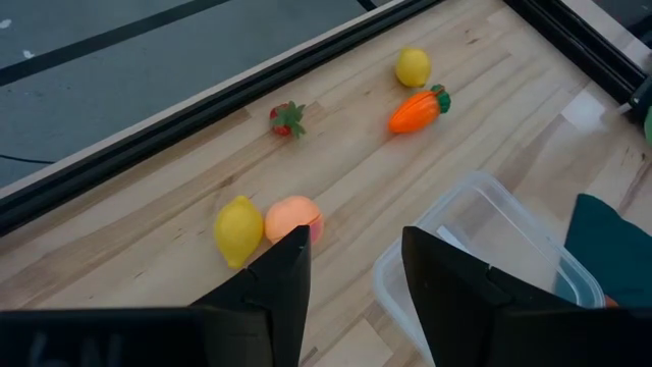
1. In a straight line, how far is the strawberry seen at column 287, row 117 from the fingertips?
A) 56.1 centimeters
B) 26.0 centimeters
B
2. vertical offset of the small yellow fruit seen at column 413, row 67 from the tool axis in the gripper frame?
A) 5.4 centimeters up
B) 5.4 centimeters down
A
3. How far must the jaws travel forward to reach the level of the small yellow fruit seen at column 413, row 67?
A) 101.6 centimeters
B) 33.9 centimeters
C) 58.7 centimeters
B
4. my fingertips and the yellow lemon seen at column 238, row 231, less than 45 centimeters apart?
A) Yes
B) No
A
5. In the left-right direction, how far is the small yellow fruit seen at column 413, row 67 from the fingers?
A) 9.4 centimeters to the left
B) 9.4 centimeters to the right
B
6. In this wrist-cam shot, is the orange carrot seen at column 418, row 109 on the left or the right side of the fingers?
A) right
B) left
A
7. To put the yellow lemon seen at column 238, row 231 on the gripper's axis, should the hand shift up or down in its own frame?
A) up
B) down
B
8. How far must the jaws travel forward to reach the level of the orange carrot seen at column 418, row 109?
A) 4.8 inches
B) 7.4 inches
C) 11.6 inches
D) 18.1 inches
C
